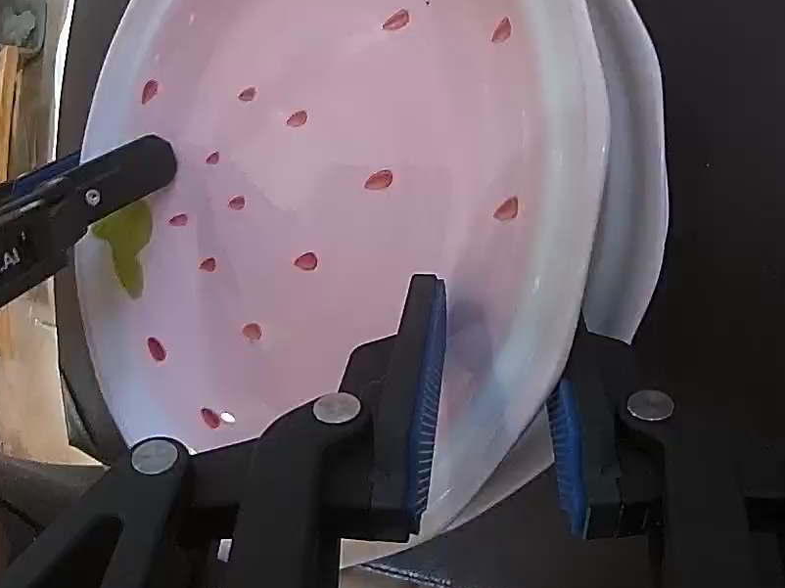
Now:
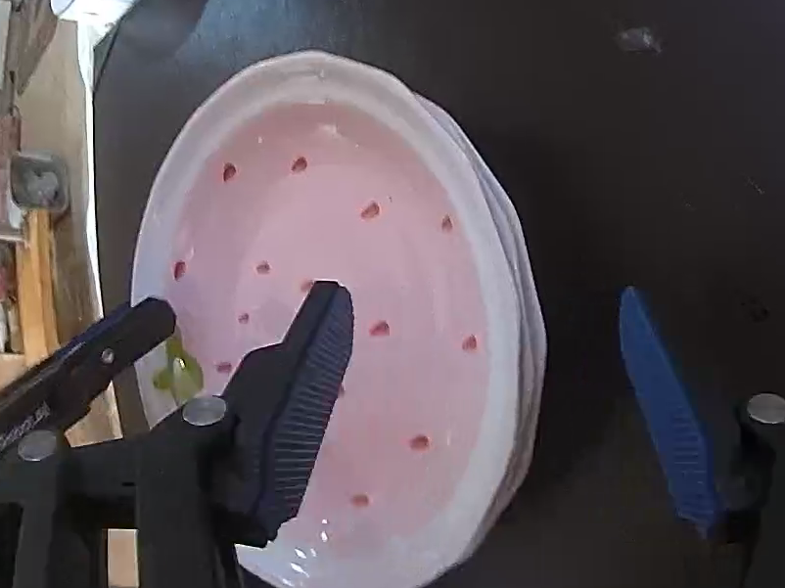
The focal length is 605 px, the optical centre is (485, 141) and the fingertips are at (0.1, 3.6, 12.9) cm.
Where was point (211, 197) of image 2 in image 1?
[202, 2]
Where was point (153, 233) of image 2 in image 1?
[125, 48]
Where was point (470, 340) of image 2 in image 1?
[509, 204]
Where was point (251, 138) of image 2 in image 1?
out of view
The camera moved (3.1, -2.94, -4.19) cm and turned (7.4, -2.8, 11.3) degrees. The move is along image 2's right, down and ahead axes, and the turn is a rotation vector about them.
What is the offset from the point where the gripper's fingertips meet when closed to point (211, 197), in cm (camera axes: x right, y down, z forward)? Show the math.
Match in image 1: (202, 2)
Lens distortion: too large to triangulate
Depth ≈ 23.7 cm
Right of the camera ≈ -11.6 cm
Down from the camera ≈ 2.4 cm
From the fingertips = (right, down, depth) − fingertips = (-11.6, 2.4, 23.7) − (0.1, 3.6, 12.9) = (-11.7, -1.2, 10.8) cm
If I closed now, would that point be between the fingertips? no
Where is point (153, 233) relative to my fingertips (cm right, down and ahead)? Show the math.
Match in image 1: (125, 48)
Lens distortion: too large to triangulate
Depth ≈ 23.8 cm
Right of the camera ≈ -14.8 cm
Down from the camera ≈ 4.1 cm
From the fingertips = (right, down, depth) − fingertips = (-14.8, 4.1, 23.8) − (0.1, 3.6, 12.9) = (-14.9, 0.5, 10.9) cm
If I closed now, would that point be between the fingertips? no
